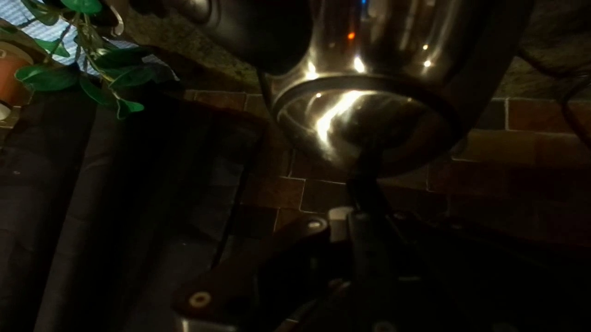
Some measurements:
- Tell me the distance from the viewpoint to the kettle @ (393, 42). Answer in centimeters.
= 12.0
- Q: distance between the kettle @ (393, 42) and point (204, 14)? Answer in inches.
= 2.6
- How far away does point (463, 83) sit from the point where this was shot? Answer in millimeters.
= 134
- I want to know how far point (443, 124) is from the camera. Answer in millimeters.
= 136
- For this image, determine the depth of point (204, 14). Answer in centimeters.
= 11.2
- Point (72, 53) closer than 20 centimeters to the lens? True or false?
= false
